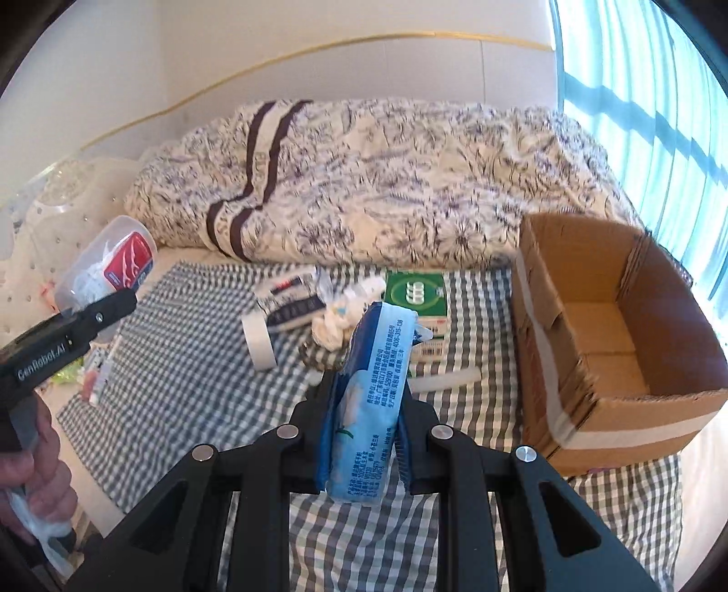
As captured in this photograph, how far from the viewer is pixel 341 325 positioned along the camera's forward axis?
1.237 ft

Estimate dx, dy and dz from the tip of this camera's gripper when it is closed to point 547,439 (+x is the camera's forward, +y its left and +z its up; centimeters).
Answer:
(4.8, -15.1, -7.4)

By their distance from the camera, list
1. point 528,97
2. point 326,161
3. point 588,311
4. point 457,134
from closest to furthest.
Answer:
point 588,311 < point 457,134 < point 326,161 < point 528,97

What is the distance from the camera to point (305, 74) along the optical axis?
91.7 cm

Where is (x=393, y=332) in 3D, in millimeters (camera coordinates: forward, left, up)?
(101, -11, -10)

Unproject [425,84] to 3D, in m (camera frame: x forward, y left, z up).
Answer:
(0.865, -0.251, 0.902)

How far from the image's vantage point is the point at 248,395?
34.6 centimetres

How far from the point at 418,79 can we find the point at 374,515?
1.308 m

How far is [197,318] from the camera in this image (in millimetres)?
489

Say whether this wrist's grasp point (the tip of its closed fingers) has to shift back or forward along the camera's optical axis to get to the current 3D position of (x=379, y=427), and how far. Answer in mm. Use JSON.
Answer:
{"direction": "back", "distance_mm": 40}

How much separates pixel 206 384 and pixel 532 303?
43.9 cm

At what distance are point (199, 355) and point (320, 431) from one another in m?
0.426

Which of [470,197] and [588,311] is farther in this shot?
[470,197]

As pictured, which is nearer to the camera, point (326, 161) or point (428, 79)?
point (326, 161)

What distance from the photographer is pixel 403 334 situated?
10.1cm

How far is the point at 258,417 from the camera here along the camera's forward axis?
1.038ft

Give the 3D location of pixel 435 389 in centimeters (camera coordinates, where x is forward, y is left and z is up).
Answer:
(31.7, -8.6, -9.9)

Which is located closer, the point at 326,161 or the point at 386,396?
the point at 386,396

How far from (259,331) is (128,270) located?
8.05 inches

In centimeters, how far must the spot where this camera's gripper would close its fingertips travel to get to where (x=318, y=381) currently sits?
23.5

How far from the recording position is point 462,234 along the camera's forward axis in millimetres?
448

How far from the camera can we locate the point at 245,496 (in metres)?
0.051

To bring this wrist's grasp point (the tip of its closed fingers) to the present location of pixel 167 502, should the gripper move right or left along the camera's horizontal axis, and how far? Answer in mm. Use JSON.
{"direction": "left", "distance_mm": 51}

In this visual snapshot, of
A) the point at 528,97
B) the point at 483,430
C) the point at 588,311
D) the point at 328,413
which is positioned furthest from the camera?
the point at 528,97

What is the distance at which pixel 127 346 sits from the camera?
0.437 meters

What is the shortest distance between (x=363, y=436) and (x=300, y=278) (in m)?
0.344
